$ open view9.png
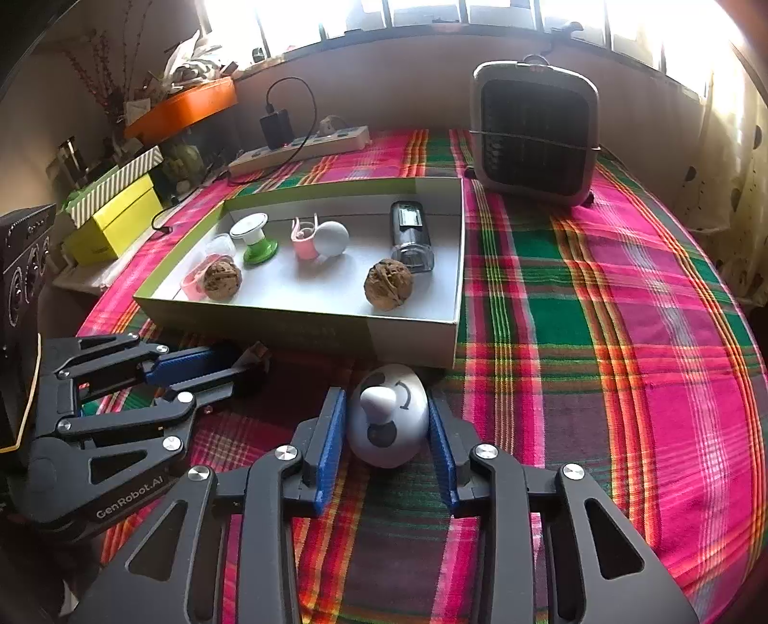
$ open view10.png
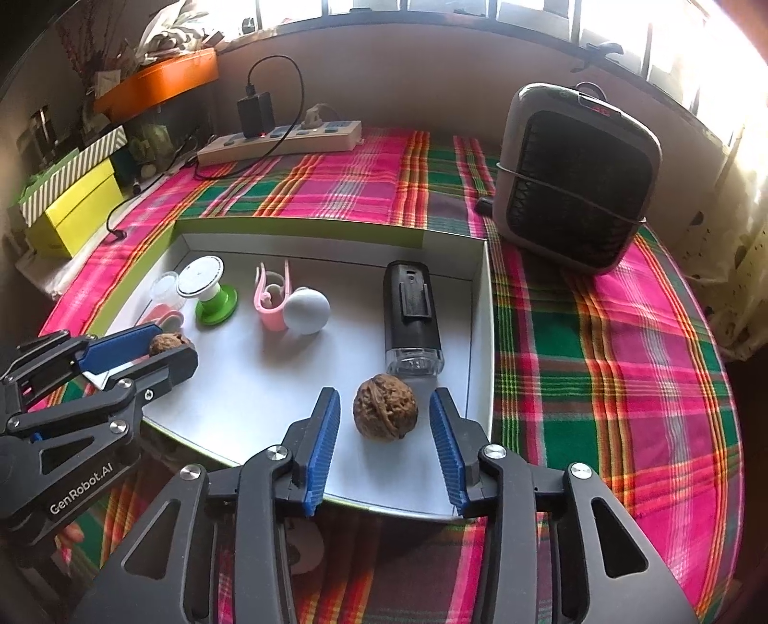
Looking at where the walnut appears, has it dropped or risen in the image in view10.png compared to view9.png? Dropped
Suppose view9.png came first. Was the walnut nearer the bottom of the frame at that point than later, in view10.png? No
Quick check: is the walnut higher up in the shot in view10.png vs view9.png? No
